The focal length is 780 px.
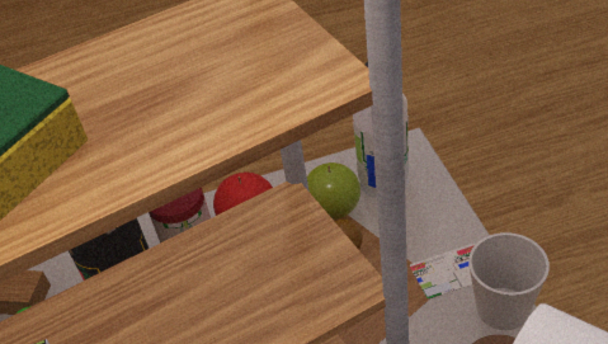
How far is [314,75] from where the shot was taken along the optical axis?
0.485 m

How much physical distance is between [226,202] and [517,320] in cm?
36.0

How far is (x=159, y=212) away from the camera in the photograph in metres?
0.887

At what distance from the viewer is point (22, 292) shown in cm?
92.0

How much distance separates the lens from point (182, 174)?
0.436 metres

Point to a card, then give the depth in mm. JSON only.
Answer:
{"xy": [443, 272], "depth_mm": 904}

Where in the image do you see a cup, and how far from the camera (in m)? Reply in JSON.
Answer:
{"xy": [507, 273], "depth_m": 0.861}

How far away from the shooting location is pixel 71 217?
42.2cm

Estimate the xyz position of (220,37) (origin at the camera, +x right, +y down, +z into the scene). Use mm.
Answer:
(-55, -89, 525)

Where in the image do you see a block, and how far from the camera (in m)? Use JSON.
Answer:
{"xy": [17, 292], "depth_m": 0.921}

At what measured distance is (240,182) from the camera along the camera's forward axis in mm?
940

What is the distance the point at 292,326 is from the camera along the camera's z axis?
60.9 cm

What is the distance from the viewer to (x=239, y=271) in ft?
2.149

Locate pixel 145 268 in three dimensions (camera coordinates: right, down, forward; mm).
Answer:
(-135, 82, 669)
